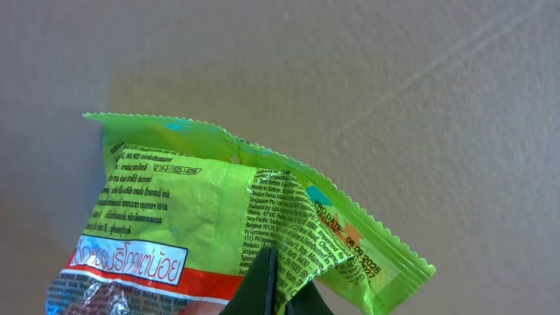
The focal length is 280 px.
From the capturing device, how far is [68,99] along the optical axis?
0.421 ft

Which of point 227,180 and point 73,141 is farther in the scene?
point 73,141

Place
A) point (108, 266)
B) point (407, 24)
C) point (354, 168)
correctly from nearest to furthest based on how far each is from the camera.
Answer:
point (108, 266) → point (407, 24) → point (354, 168)

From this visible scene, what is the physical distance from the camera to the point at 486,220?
15.8cm

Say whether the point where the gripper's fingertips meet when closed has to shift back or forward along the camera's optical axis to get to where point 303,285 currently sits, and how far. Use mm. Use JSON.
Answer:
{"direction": "back", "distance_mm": 29}

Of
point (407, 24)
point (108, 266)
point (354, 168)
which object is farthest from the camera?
point (354, 168)

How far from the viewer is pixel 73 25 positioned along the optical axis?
0.118 metres

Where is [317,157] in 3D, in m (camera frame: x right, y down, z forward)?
(0.020, 0.000, 0.141)

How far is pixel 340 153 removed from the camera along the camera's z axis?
0.464 ft

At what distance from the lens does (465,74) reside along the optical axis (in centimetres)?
13.1

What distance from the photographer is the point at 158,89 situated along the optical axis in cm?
12.8

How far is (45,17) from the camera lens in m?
0.117

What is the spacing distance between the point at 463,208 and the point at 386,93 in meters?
0.081

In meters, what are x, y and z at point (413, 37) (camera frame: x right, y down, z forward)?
(0.060, -0.053, 0.125)

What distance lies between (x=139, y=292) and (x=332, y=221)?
0.226 ft

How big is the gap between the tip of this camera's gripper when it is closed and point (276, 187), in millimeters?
24

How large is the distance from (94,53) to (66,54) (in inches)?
0.47

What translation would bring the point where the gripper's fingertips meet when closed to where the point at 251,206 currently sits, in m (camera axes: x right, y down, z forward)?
(-0.009, -0.018, 0.003)

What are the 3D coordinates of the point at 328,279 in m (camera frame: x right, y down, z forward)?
(0.018, 0.042, 0.098)

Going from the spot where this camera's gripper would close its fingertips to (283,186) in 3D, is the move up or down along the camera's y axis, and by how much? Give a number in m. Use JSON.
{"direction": "up", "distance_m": 0.024}

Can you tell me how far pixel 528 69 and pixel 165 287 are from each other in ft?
0.592

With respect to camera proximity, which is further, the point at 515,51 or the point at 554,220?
the point at 554,220

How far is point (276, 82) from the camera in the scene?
129mm

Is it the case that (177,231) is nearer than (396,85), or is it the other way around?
(177,231)

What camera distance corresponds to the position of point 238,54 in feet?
0.409

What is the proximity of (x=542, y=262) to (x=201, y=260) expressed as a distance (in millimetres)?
201

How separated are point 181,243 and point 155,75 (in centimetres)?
7.5
